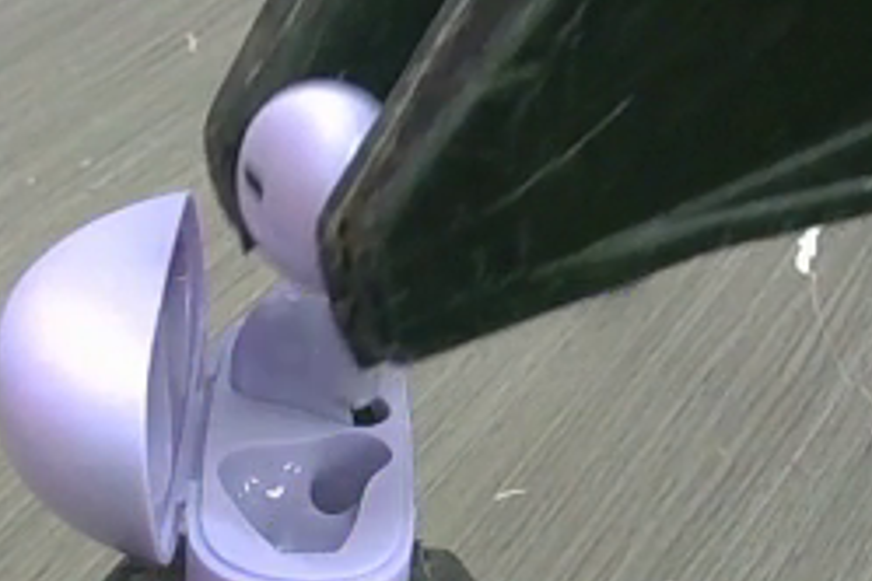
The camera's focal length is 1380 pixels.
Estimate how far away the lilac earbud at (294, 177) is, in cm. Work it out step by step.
Physical span ≈ 1.5 cm
Edge pixels: (269, 265), (323, 80)
Apparent span = √((323 - 269)² + (265 - 80)²) = 193 px
Distance = focal length × physical span / apparent span = 1380 × 1.5 / 193 = 10.7 cm
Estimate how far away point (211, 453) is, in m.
0.13
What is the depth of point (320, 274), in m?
0.10
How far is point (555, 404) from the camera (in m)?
0.42
